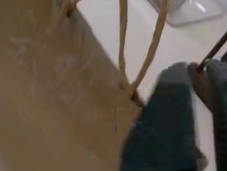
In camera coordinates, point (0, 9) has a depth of 0.220 meters.
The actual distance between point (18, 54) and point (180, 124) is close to 0.177 meters.
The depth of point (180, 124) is 0.066 meters.
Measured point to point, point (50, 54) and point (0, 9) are 0.049 meters apart.
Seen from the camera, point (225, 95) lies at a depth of 0.070 meters.
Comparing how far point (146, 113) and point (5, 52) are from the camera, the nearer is point (146, 113).
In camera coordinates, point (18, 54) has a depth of 0.223 meters.
